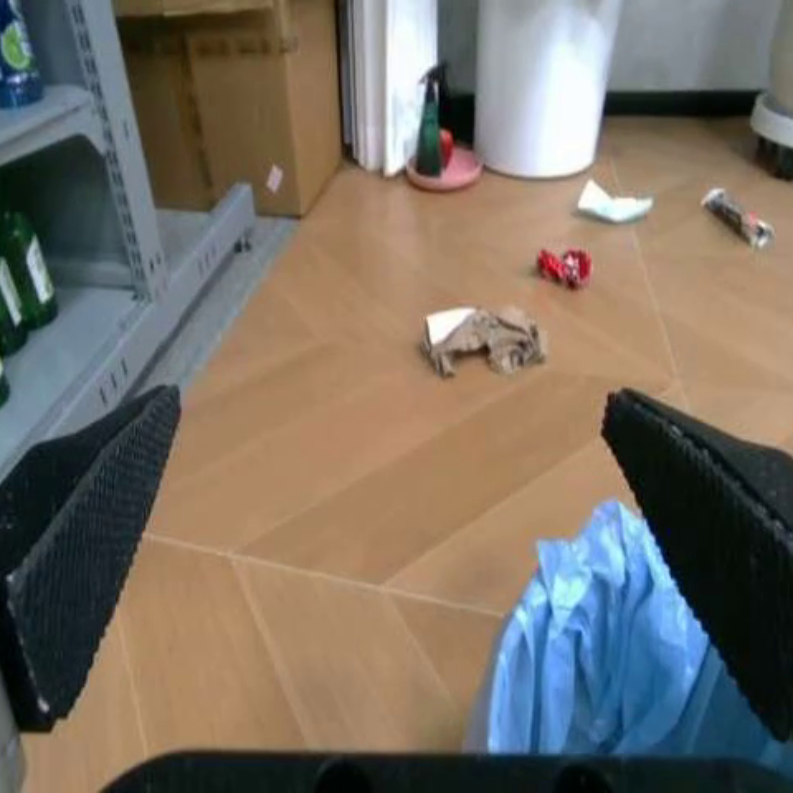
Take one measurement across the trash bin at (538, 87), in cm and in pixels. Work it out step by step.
True span ≈ 32.4 cm
Edge pixels: (478, 86), (605, 90)
Apparent span = √((605 − 478)² + (90 − 86)²) = 127 px
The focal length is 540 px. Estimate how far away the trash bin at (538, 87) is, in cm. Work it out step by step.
Depth = focal length × true span ÷ apparent span = 540 × 32.4 ÷ 127 = 137.8 cm
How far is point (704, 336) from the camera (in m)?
0.907
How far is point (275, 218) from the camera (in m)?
1.368
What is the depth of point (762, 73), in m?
1.653
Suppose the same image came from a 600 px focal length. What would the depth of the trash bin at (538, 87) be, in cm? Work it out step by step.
Depth = focal length × true span ÷ apparent span = 600 × 32.4 ÷ 127 = 153.1 cm
